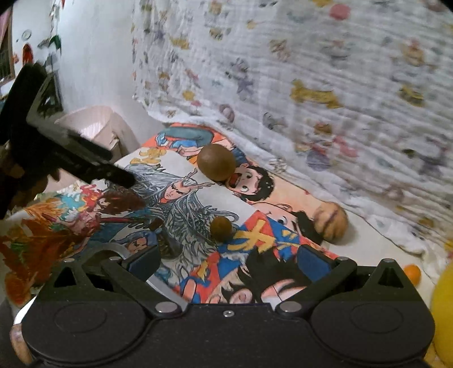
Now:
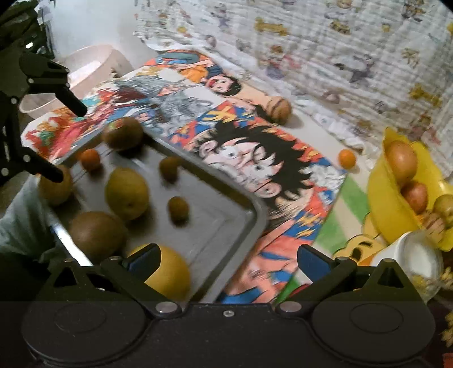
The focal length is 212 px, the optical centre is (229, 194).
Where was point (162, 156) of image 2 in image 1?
hidden
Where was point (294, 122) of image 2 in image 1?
[348, 235]
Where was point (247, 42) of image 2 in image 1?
[280, 117]
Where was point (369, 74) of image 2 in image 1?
[442, 160]
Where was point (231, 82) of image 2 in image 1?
[259, 177]
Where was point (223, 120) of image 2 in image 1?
[257, 249]
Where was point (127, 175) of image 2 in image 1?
out of view
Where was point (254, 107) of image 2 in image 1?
[294, 216]
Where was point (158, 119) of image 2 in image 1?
[162, 251]
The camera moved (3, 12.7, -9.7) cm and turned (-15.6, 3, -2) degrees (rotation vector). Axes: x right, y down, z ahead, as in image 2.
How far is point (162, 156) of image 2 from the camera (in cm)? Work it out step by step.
Match in image 1: hidden, so can't triangulate
Depth by eye ≈ 29.5 cm
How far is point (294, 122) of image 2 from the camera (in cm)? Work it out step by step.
Match in image 1: (348, 235)
Lens distortion: too large to triangulate
Depth by eye ≈ 38.4 cm
